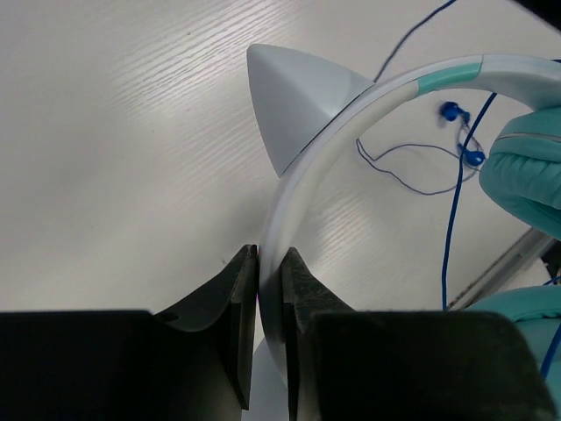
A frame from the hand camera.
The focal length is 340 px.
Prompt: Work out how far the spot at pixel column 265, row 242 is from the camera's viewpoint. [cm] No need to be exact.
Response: 12cm.

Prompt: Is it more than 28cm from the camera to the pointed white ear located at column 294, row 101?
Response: No.

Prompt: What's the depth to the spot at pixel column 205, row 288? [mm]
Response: 96mm.

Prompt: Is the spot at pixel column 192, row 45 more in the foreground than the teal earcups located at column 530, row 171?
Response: No.

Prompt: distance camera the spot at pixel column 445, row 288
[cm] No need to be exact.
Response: 37cm.

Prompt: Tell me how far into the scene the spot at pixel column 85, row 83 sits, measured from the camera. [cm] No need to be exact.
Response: 24cm.

